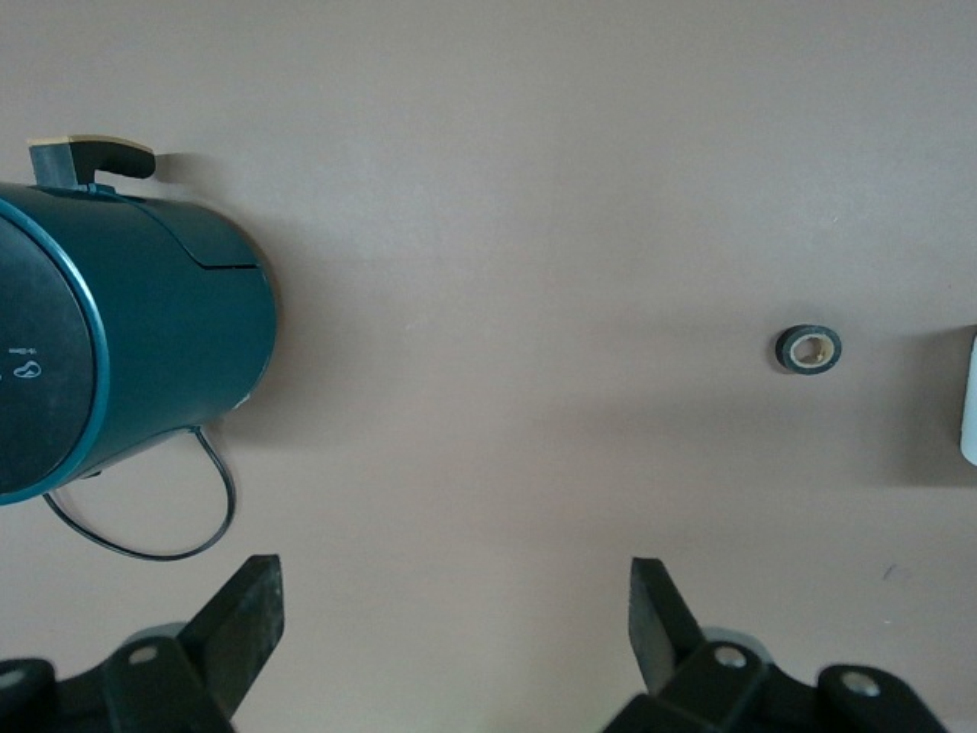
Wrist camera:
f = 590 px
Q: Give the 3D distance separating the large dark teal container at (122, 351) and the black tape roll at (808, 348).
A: Straight line: 0.594 metres.
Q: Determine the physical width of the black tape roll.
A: It's about 0.062 metres across.
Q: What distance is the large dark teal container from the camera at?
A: 0.393 metres or so.
